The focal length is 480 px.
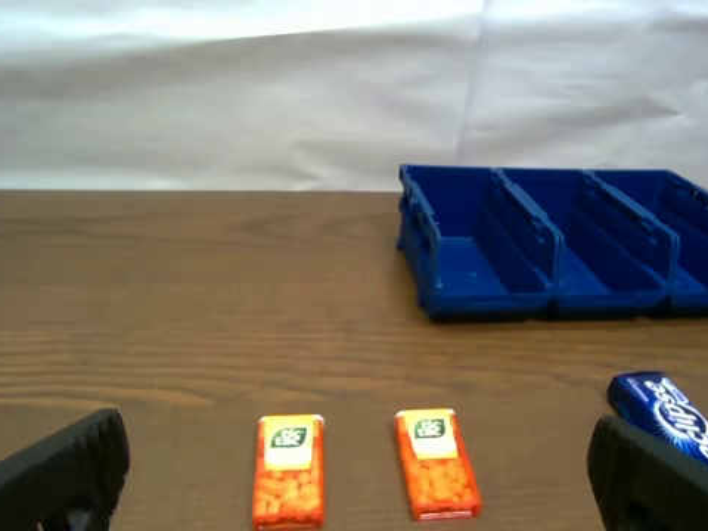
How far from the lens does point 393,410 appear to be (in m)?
0.316

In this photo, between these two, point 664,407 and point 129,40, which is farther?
point 129,40

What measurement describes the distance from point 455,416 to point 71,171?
0.536m

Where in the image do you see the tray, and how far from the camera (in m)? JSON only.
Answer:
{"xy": [478, 301], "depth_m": 0.377}

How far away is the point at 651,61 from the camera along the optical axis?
22.42 inches

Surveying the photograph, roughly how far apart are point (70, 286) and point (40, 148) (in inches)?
9.69

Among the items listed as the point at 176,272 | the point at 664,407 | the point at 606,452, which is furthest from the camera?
the point at 176,272

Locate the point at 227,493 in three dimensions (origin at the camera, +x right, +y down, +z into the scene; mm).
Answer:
(-69, 125, 260)

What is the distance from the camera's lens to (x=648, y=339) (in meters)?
0.395

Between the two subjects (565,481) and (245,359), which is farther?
(245,359)

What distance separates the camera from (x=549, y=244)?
377 millimetres

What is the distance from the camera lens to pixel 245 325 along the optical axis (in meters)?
0.384

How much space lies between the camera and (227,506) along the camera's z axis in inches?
9.97

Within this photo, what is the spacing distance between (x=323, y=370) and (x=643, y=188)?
408mm

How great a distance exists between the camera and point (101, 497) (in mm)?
91

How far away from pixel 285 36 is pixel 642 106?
0.446 metres

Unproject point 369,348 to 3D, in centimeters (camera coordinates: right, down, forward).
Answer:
(1.2, 6.4, 36.7)

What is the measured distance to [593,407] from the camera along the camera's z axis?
32.9 cm
